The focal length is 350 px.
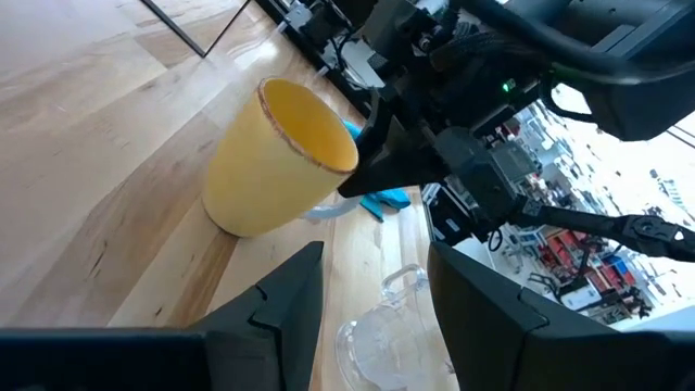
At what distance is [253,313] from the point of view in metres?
0.06

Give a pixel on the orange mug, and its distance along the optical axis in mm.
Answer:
(276, 158), 209 mm

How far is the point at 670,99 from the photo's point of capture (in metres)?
0.16

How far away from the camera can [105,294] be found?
7.68 inches

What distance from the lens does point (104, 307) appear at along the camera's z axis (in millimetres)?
191

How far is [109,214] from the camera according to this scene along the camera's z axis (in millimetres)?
221

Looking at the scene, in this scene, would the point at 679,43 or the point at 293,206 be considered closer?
the point at 679,43

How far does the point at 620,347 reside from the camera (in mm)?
41

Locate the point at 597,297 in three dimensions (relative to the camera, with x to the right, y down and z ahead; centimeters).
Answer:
(253.0, 100.8, 355.5)

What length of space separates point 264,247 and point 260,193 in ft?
0.31

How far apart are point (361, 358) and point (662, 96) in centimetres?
27.8

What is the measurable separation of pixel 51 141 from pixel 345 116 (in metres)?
0.51

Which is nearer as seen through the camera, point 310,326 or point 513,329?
point 513,329

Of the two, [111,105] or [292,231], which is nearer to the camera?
[111,105]

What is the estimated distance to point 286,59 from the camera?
0.60 meters

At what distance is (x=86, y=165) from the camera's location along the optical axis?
0.23 meters

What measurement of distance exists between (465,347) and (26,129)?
0.27 metres

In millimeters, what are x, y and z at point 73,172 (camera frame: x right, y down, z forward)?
(-173, -16, 218)
